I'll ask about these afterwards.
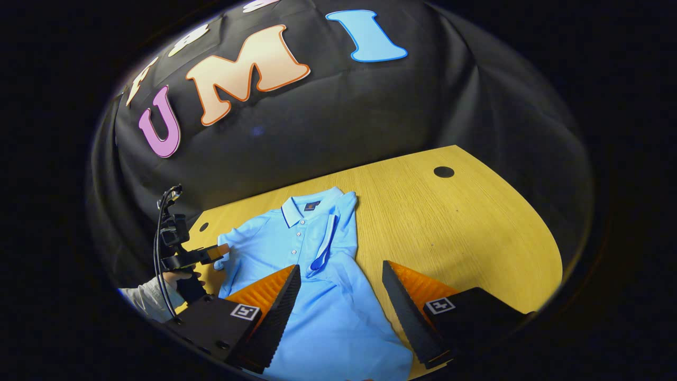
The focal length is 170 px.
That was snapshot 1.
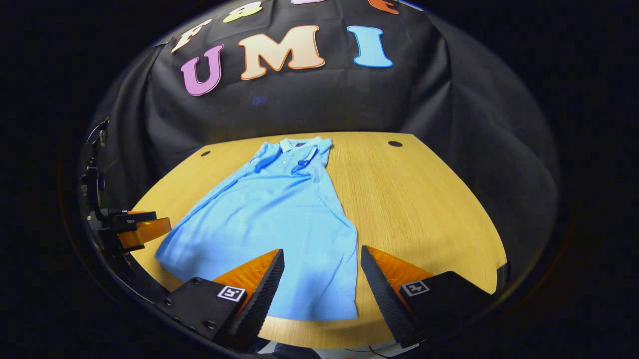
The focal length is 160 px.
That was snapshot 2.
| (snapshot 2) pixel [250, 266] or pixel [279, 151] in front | Pixel [250, 266]. |
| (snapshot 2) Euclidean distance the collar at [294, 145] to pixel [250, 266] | 51.1 cm. |
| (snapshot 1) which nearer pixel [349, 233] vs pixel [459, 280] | Pixel [459, 280]. |
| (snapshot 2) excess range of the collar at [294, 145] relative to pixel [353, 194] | 22.9 cm. |
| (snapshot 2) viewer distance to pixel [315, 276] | 19.1 cm. |
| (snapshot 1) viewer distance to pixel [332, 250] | 27.7 cm. |
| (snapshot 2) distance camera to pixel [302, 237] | 25.1 cm. |
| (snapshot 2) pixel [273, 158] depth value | 46.4 cm. |
